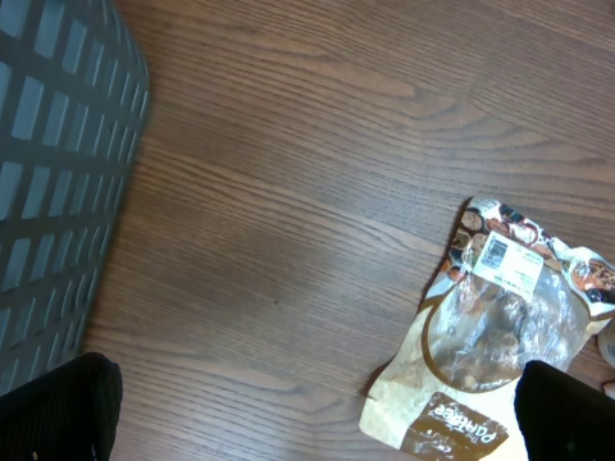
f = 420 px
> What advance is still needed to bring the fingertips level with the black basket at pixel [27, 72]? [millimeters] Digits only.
115
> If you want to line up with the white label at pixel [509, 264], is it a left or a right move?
right
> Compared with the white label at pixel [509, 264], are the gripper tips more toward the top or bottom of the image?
bottom
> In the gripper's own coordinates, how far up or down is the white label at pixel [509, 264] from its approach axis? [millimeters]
104 down
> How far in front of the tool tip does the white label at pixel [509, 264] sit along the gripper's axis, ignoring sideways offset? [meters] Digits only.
0.228
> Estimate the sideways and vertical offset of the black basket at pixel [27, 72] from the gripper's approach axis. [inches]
4.8 left, 2.2 up
